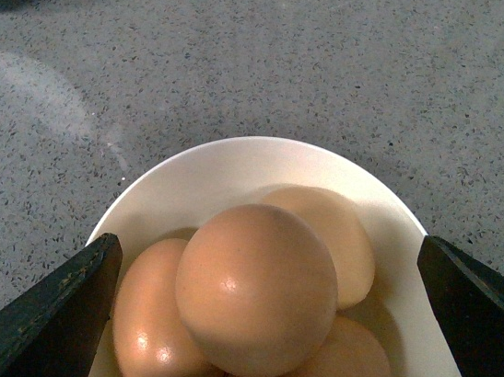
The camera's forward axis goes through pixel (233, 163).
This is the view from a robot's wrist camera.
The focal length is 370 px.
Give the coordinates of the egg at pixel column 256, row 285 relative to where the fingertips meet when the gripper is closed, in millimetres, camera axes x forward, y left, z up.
(-20, 3, -4)

